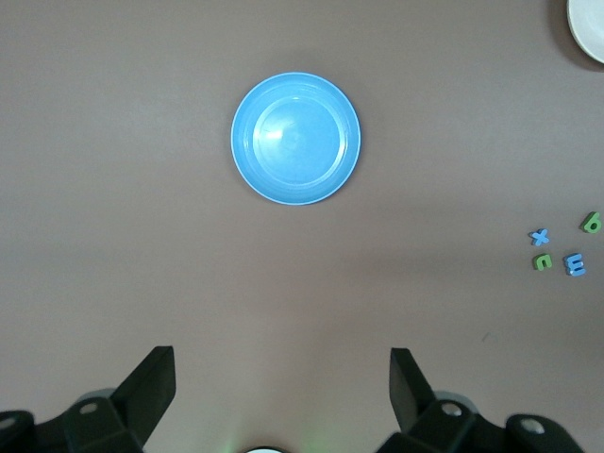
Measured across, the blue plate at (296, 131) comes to 7.8 inches.
